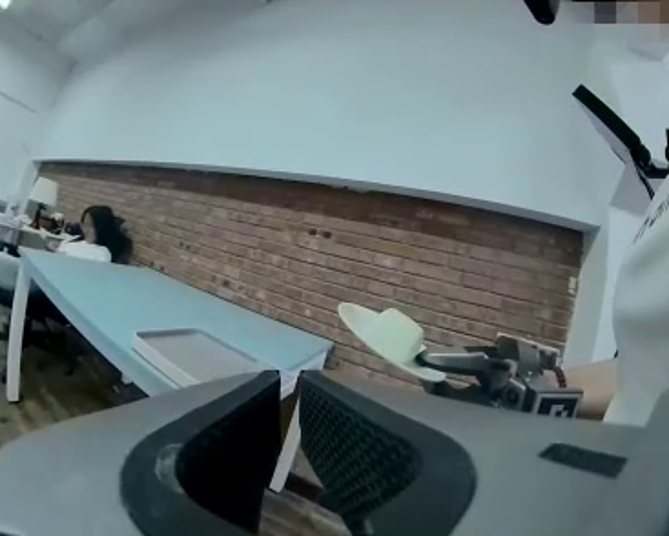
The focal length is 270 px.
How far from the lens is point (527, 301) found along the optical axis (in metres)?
1.029

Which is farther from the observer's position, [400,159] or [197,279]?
[197,279]

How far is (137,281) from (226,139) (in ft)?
2.879

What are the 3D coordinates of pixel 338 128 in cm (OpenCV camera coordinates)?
(3.2, -62.8, 115.5)

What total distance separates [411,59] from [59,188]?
3.613m

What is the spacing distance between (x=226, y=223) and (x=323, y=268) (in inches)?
24.06

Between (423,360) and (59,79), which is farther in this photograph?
(59,79)

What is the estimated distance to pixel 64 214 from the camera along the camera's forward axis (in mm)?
1947

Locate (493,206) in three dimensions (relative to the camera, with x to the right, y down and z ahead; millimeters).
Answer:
(618, -222, 1006)

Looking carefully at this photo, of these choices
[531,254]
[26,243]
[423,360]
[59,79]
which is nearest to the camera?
[423,360]

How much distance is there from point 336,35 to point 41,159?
12.848 ft

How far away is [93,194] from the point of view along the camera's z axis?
1825 millimetres

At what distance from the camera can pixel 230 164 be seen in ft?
4.191

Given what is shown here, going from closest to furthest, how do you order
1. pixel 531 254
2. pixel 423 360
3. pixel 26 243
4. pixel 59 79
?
pixel 423 360 < pixel 531 254 < pixel 26 243 < pixel 59 79

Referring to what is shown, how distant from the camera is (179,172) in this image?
1554 millimetres

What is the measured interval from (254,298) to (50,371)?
1364 mm

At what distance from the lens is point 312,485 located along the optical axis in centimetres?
112.9

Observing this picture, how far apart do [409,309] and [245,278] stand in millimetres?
788

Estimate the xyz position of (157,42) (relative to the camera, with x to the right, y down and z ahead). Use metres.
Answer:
(-1.558, -2.082, 1.698)

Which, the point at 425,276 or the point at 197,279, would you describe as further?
the point at 197,279

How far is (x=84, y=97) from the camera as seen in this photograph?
197.9 cm

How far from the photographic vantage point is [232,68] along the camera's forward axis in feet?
4.511

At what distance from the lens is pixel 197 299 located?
3.701ft
